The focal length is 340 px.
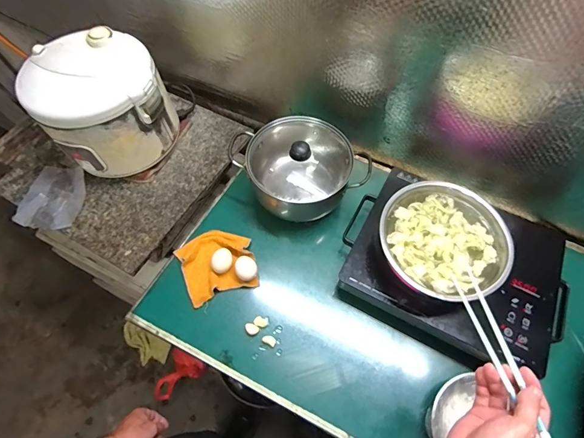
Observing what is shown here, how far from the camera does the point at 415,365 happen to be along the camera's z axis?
0.637m

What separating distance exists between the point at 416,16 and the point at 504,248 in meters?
0.437

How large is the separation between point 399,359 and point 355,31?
2.043ft

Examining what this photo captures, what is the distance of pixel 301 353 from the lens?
0.650 metres

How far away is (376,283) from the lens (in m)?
0.646

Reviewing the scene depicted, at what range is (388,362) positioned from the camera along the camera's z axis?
2.102 ft

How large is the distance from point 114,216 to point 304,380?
22.13 inches

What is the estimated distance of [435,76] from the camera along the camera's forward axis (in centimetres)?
63.2

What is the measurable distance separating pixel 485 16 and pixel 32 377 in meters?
1.846

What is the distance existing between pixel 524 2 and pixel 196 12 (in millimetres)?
652

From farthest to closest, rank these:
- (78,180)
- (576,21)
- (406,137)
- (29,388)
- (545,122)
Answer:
(29,388), (78,180), (406,137), (545,122), (576,21)

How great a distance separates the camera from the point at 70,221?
83.5 cm

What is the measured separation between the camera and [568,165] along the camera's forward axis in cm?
64.0

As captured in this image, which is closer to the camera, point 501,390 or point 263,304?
point 501,390

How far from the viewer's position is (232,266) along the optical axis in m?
0.713

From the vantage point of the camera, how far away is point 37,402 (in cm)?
136.6

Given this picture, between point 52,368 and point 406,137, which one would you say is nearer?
point 406,137

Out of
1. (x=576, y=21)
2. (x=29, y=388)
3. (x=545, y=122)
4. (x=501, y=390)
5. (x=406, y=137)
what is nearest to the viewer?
(x=501, y=390)

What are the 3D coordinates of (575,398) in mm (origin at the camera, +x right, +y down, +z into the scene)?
(519, 328, 597)

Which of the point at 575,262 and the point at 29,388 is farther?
the point at 29,388

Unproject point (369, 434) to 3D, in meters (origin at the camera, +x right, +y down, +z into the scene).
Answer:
(0.136, 0.374, 0.590)

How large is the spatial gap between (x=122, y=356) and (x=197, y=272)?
98.8 cm

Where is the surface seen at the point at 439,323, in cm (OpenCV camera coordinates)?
(26.8, 18.9, 60.8)
